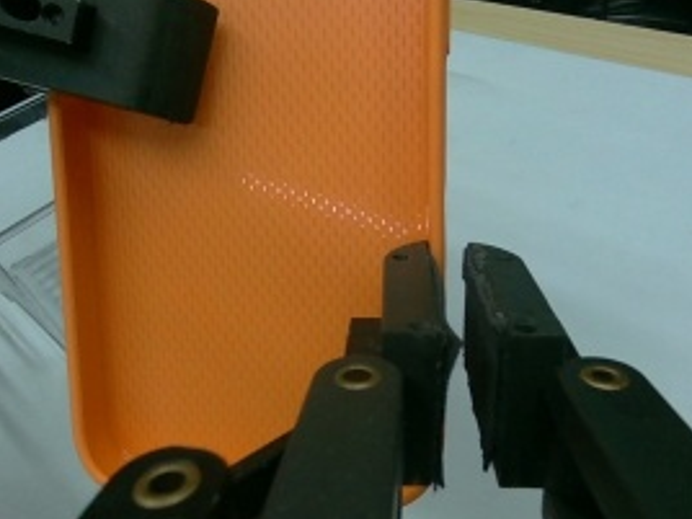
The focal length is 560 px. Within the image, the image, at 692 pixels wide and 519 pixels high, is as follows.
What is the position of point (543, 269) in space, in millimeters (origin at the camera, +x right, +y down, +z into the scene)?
(89, 5, 246)

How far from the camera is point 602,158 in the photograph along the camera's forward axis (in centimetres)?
29.0

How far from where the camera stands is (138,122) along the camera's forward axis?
0.345 feet

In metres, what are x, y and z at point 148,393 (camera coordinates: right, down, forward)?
(-0.045, 0.031, 0.133)

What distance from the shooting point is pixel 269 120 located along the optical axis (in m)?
0.099

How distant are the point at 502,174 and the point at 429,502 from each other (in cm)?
17.8

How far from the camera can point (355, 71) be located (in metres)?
0.096

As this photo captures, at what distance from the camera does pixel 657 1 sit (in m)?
1.596

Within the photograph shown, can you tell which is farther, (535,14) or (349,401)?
(535,14)

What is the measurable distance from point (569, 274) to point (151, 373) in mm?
181

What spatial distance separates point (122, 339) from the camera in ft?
0.427

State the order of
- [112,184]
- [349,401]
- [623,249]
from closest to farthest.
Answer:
[349,401] → [112,184] → [623,249]

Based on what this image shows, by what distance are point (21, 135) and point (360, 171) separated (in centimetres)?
27.9

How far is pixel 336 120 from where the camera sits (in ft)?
0.319

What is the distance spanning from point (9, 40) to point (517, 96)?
0.304 meters

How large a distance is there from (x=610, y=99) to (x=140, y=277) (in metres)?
0.309

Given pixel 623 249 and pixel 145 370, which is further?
pixel 623 249

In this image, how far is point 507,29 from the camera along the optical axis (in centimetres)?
45.0

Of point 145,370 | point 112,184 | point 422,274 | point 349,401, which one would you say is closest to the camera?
point 349,401

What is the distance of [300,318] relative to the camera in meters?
0.112

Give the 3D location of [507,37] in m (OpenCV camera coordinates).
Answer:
(0.131, -0.180, 0.440)

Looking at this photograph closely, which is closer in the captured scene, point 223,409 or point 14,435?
point 223,409

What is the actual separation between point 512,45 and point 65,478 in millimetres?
370
